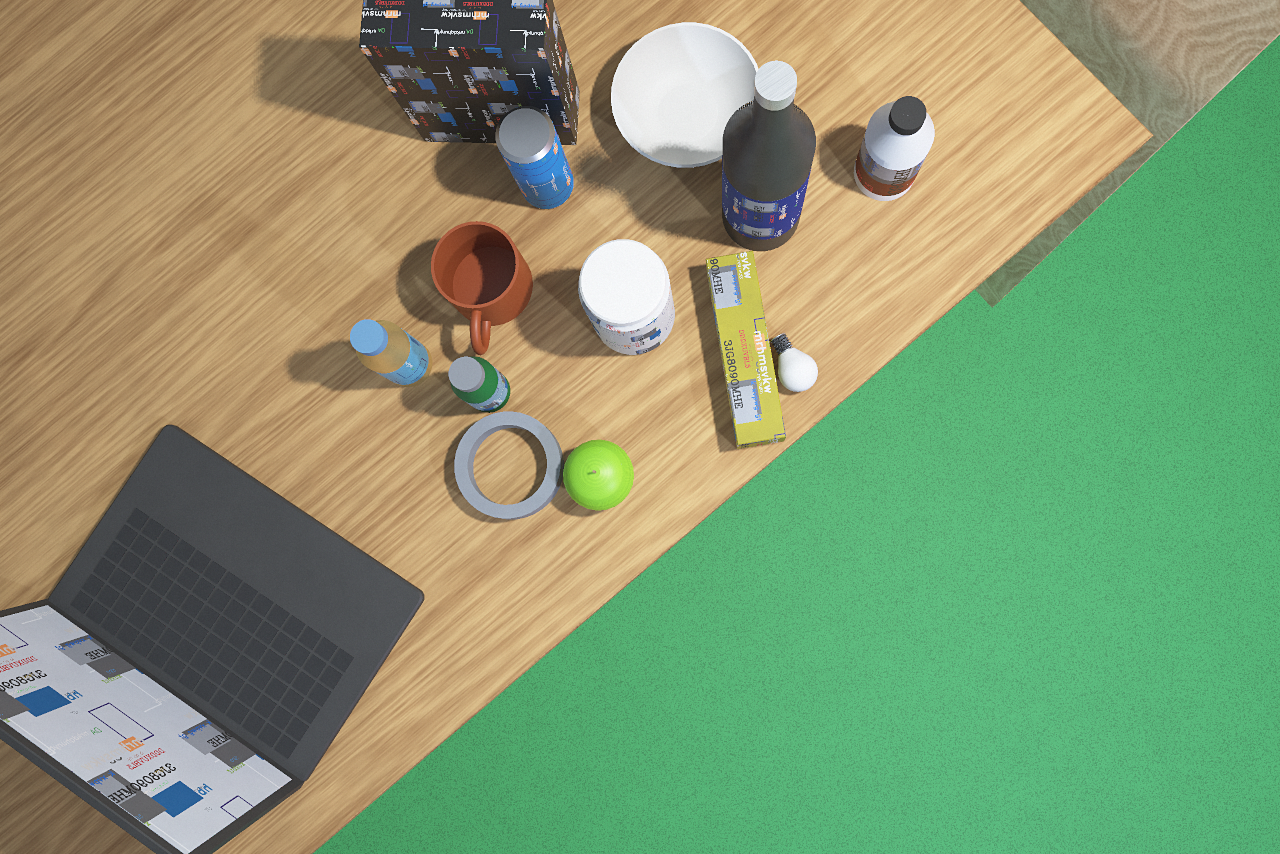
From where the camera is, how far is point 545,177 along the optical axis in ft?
3.34

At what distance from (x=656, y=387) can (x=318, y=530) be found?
0.35 m

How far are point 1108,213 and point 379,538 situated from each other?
1.40m

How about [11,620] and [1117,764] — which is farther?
[1117,764]

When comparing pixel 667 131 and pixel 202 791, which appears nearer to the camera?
pixel 202 791

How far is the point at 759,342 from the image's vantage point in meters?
1.03

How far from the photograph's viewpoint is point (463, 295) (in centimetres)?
109.6

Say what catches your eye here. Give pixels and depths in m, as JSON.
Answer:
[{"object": "box", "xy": [745, 350], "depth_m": 1.033}]

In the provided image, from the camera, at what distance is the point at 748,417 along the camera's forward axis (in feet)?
3.36

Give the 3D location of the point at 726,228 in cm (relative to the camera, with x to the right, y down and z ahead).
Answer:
(8.4, -19.2, 107.9)

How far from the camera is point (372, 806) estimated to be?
1843 mm

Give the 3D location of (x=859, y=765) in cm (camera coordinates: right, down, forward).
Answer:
(35.4, 54.6, 179.6)

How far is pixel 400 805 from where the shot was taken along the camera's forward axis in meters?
1.84

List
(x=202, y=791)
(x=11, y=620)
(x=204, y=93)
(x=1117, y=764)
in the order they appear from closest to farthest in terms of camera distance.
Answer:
(x=202, y=791) → (x=11, y=620) → (x=204, y=93) → (x=1117, y=764)

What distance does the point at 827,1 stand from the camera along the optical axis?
1.11 meters

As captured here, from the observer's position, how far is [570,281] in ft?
3.59

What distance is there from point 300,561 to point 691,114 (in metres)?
0.58

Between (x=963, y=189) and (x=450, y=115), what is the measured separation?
1.630 ft
